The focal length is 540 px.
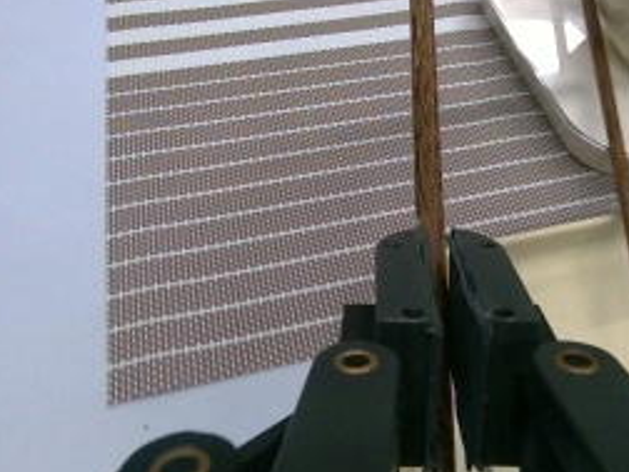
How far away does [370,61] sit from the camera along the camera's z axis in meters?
0.254

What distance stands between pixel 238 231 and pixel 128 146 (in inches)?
2.52

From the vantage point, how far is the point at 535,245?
0.597 feet

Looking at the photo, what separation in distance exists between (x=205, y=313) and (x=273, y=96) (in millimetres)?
107

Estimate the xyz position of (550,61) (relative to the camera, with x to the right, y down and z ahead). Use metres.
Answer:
(0.113, -0.084, 0.248)

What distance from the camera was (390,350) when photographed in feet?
0.219

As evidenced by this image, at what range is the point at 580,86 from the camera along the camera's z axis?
0.237m

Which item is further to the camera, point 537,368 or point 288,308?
point 288,308

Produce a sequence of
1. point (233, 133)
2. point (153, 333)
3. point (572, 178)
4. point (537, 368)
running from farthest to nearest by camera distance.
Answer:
point (233, 133), point (572, 178), point (153, 333), point (537, 368)

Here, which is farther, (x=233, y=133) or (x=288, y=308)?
(x=233, y=133)

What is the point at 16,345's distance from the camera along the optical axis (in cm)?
18.1

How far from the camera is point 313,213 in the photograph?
0.205 meters

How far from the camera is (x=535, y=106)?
0.768ft

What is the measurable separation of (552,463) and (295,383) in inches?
4.50

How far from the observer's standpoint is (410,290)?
0.260 ft

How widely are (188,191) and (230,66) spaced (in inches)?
2.93

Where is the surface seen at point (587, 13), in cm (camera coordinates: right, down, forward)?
(12.6, -10.3, 23.6)

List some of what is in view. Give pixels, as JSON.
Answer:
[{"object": "stick", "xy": [420, 93]}]
